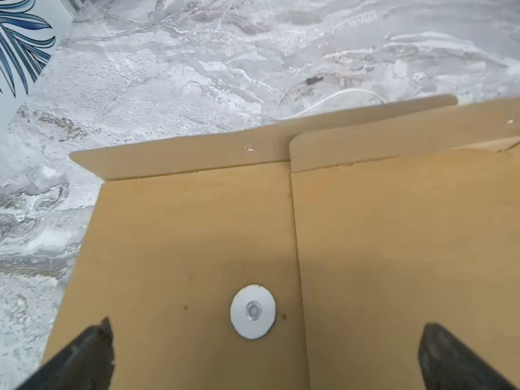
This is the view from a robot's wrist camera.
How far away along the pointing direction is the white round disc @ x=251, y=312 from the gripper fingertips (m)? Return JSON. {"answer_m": 0.053}
